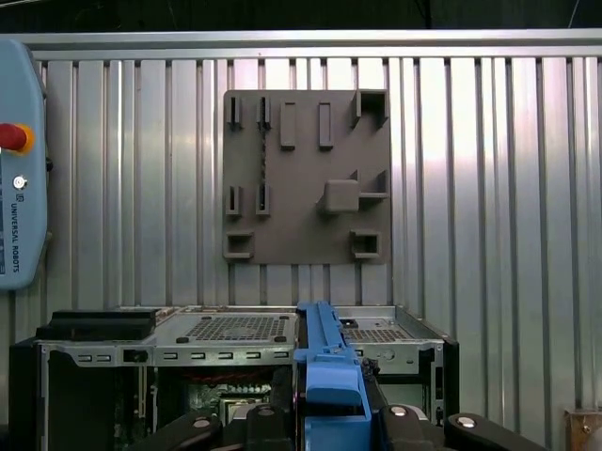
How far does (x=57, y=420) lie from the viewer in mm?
312

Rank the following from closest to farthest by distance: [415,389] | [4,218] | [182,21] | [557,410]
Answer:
1. [415,389]
2. [4,218]
3. [557,410]
4. [182,21]

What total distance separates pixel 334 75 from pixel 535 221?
315 millimetres

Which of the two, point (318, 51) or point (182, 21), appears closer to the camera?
point (318, 51)

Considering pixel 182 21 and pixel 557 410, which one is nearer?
pixel 557 410

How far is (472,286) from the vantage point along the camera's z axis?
46.5cm

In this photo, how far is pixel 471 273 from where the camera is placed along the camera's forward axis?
1.528 ft

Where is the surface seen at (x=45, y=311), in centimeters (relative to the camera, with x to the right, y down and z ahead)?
(-31.9, 10.2, 46.0)

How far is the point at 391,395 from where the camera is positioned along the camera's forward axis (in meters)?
0.308

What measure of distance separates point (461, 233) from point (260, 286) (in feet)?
0.857

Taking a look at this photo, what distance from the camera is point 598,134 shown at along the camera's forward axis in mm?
472

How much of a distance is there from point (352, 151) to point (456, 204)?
0.148 m

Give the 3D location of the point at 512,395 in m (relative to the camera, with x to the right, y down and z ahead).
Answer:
(0.266, 0.208, 0.463)

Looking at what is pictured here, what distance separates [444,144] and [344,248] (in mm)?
184

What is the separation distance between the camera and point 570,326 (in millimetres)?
465

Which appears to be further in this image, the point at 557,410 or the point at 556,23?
the point at 556,23

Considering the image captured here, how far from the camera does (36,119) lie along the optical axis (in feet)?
1.389

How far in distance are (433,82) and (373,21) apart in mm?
982

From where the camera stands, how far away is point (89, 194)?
0.464 meters

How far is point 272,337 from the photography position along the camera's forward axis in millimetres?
316

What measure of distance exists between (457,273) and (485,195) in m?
0.105

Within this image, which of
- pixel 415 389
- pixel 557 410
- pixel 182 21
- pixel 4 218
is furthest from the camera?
pixel 182 21

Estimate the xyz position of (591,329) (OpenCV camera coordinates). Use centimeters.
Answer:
(36.7, 12.6, 46.5)
